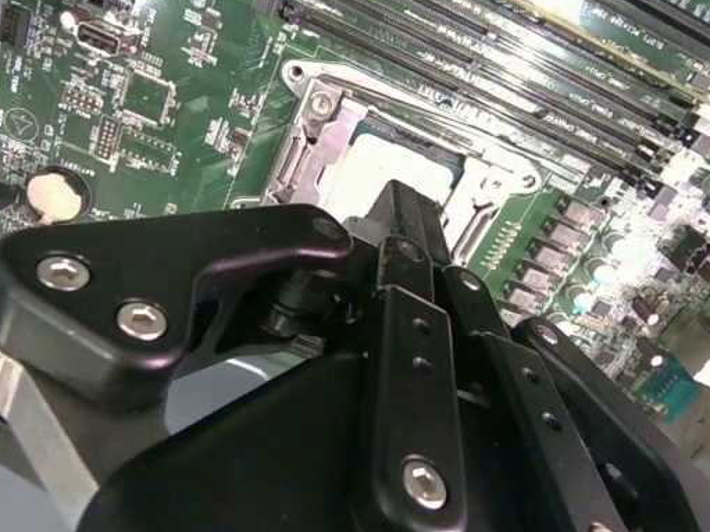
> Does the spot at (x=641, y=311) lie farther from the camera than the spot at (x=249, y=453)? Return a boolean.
True
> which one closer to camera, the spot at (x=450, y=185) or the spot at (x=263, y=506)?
The spot at (x=263, y=506)
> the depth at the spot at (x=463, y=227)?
Around 21.2 cm
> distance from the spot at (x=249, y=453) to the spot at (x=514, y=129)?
Around 16.5 cm
